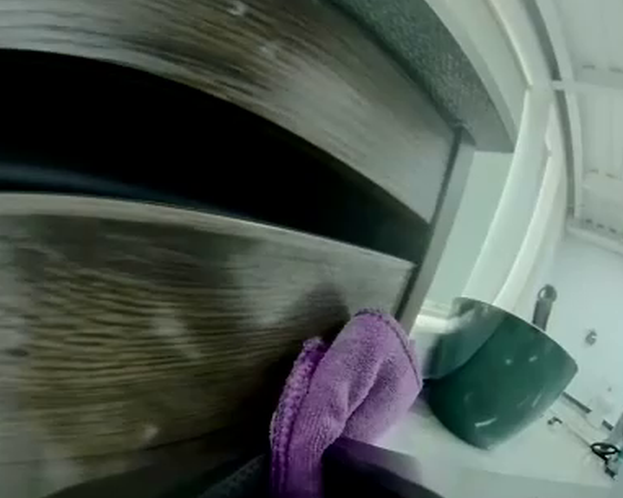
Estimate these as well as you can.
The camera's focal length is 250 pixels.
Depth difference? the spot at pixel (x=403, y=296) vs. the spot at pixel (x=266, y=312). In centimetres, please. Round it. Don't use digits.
Five centimetres
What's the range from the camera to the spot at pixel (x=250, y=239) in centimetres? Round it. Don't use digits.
Six centimetres
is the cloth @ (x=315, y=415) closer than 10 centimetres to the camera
Yes
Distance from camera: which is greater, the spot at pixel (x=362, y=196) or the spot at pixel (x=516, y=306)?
The spot at pixel (x=516, y=306)
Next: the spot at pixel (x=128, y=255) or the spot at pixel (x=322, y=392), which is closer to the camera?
The spot at pixel (x=128, y=255)
